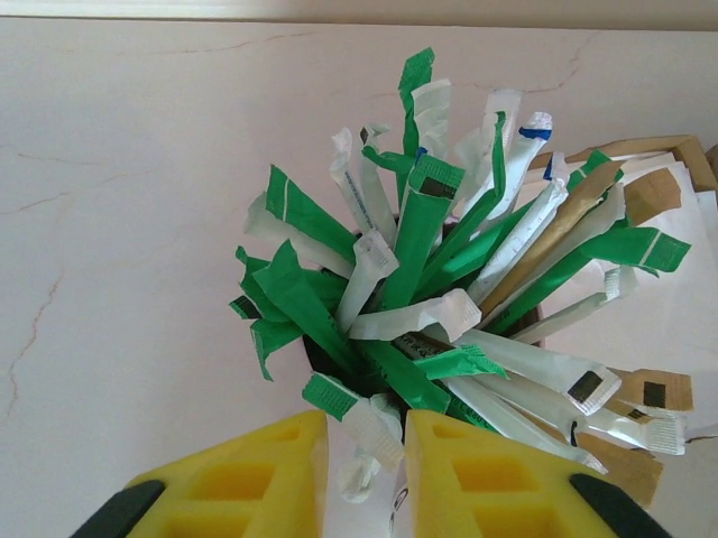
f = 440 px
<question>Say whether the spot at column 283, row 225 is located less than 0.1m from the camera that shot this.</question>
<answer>no</answer>
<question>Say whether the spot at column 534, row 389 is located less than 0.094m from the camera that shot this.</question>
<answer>no</answer>
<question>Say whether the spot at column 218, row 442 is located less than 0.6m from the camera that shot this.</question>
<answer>yes</answer>
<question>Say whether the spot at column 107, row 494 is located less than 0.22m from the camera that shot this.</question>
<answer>no</answer>
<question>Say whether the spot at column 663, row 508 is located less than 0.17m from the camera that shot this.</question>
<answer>no</answer>
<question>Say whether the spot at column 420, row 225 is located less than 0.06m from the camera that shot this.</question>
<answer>no</answer>
